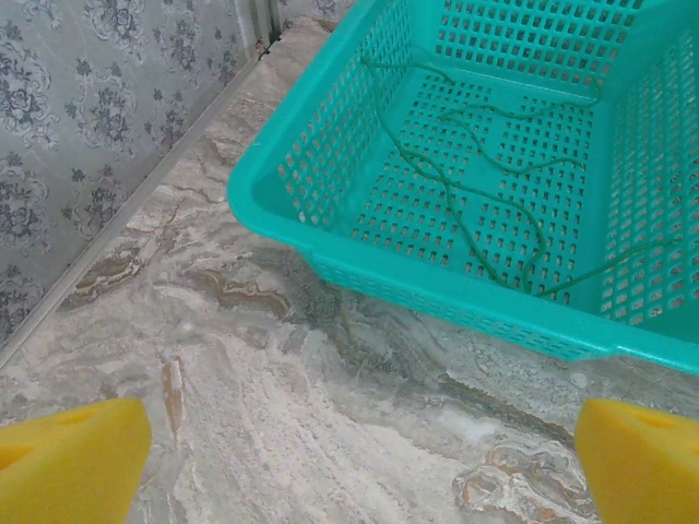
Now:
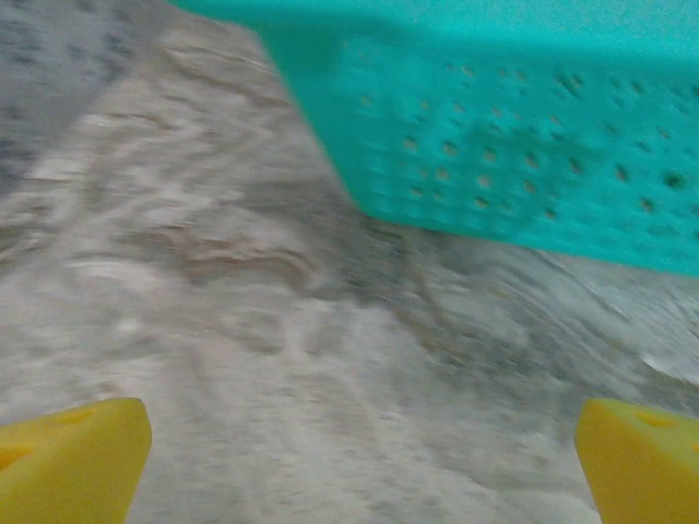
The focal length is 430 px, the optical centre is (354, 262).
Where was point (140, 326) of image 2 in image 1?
[193, 327]
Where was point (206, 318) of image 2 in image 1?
[230, 326]
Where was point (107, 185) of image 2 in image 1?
[174, 238]
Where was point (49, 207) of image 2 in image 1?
[141, 249]
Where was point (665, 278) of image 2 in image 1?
[472, 331]
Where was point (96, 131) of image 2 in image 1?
[166, 198]
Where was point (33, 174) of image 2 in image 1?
[129, 224]
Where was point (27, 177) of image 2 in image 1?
[126, 226]
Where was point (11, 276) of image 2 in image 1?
[121, 290]
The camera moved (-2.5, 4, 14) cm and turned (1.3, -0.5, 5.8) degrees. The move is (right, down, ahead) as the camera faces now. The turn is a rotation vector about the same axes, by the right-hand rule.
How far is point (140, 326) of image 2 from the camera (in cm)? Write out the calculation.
In image 1: (193, 327)
Lens distortion: small
Without the rotation = (193, 327) rotated by (-1.3, 0.5, -5.8) degrees = (204, 353)
Parallax in x = 204 - 140 = 64 px
Pixels from centre = 204 - 354 = -150 px
Depth = (focal length * move right - pixels from centre * move ahead) / parallax = (430 * (-2.5) - (-150) * 14) / 64 = (-1075 - (-2100)) / 64 = 1025 / 64 = 16.0 cm
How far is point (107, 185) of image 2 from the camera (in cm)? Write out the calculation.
In image 1: (174, 238)
Lens distortion: small
Without the rotation = (174, 238) rotated by (-1.3, 0.5, -5.8) degrees = (177, 266)
Parallax in y = 266 - 185 = 81 px
Pixels from centre = 266 - 262 = 4 px
Depth = (focal length * move down - pixels from centre * move ahead) / parallax = (430 * 4 - 4 * 14) / 81 = (1720 - 56) / 81 = 1664 / 81 = 20.5 cm
